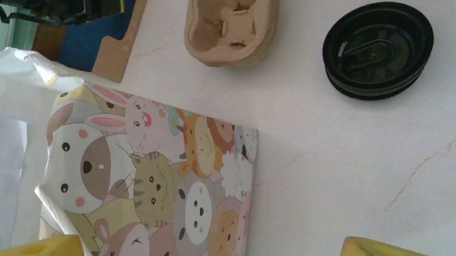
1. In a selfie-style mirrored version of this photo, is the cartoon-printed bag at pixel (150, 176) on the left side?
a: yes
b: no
b
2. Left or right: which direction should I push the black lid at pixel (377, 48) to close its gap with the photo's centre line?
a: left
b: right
a
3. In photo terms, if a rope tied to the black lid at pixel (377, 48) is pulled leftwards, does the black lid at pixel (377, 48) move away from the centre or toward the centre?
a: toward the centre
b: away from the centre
a
